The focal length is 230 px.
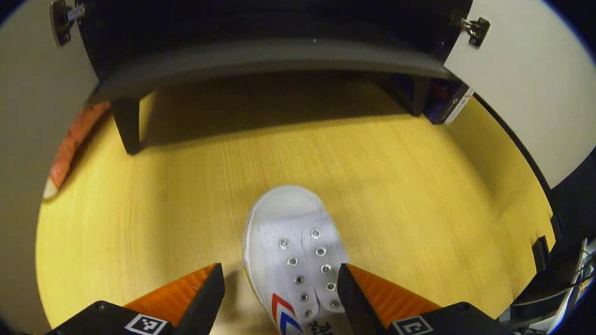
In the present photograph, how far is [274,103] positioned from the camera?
1.093 ft

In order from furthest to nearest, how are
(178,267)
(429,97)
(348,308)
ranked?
(429,97)
(178,267)
(348,308)

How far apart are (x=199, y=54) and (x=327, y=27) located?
8.18 inches

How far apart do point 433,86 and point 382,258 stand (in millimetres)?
342

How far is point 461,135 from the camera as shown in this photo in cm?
37.2

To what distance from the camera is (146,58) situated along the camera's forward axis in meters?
0.193

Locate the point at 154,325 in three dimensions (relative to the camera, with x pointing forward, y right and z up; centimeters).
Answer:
(5.8, -5.8, -7.4)

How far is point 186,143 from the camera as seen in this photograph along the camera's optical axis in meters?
0.265

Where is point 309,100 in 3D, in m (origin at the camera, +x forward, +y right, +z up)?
(0.350, 0.020, 0.121)

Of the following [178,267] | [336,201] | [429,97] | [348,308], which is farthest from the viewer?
[429,97]

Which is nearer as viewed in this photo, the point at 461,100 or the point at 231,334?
the point at 231,334

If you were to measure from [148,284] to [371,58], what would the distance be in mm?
360

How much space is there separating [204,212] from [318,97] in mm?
267

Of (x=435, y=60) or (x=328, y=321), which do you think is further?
(x=435, y=60)

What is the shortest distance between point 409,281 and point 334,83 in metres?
0.374

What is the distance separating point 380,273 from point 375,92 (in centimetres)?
35.5

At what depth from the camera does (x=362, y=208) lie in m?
0.242

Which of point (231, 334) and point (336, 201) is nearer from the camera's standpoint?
point (231, 334)

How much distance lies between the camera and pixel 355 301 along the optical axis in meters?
0.106

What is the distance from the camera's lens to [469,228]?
9.55 inches

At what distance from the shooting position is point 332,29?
285 millimetres

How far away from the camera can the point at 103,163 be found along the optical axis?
0.743 ft

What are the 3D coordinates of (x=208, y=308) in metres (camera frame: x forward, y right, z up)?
(0.102, -0.051, -0.093)
